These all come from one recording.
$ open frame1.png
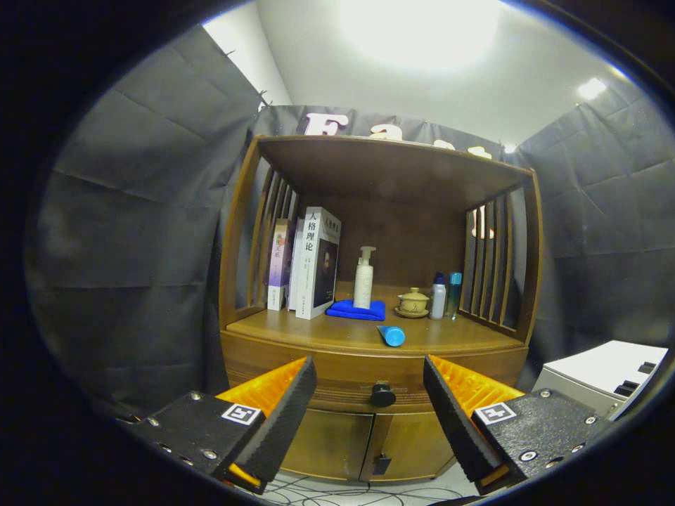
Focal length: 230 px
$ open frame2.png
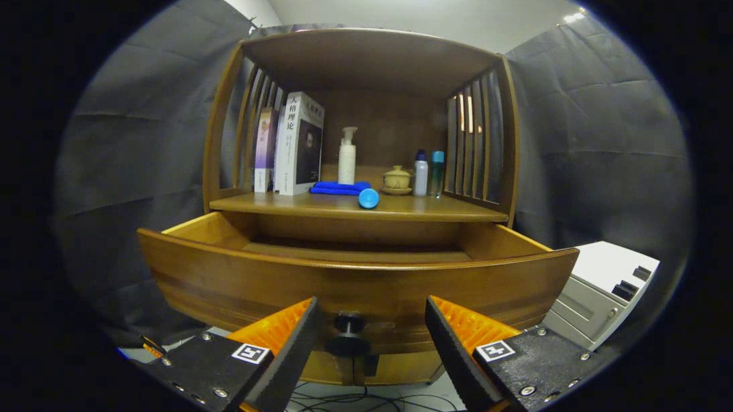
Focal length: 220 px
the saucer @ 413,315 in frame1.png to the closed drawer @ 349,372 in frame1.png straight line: 11 inches
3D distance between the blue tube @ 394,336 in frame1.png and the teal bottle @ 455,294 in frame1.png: 12 inches
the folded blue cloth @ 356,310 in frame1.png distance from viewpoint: 20 inches
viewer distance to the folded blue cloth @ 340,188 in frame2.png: 20 inches
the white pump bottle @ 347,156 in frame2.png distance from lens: 22 inches
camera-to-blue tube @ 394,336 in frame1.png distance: 13 inches
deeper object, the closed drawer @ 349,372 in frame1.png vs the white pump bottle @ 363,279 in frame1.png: the white pump bottle
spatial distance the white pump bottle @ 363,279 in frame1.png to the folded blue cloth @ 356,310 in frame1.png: 4 inches
